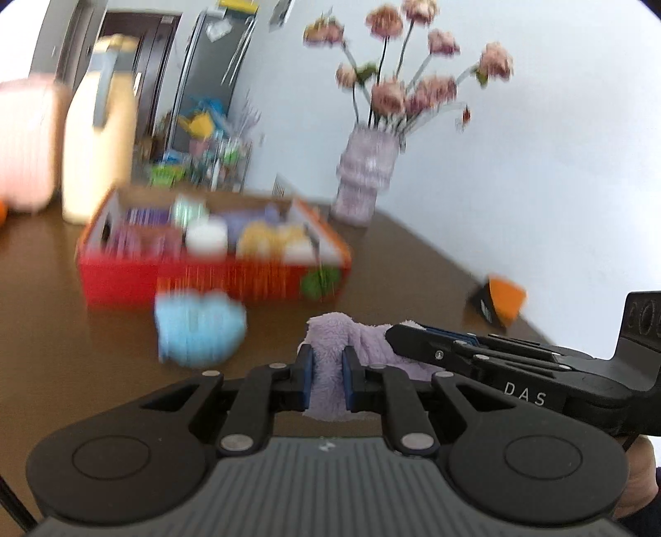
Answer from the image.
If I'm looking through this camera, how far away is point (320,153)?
1.312m

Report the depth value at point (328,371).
0.133m

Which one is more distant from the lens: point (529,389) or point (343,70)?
point (343,70)

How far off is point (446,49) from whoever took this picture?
0.430m

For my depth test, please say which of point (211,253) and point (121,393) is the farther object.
point (211,253)

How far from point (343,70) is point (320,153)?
0.709m

